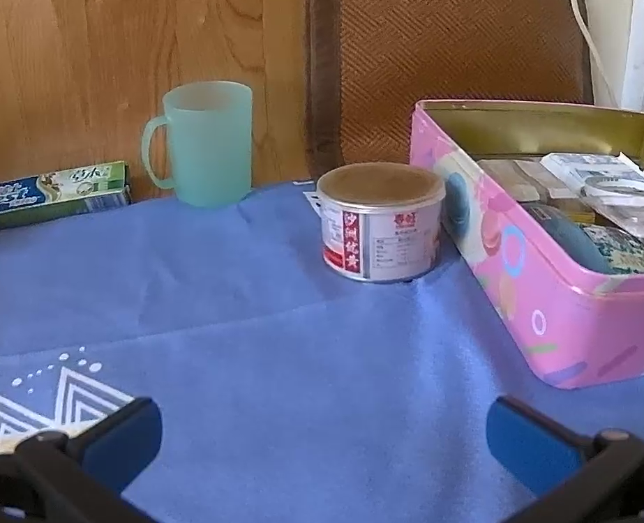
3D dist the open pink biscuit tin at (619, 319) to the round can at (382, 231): 156 millimetres
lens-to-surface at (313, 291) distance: 337 millimetres
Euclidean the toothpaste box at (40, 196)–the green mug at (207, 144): 182 millimetres
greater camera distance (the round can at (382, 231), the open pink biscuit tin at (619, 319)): the round can
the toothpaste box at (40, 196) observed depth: 461 millimetres
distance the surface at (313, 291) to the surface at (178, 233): 149 millimetres
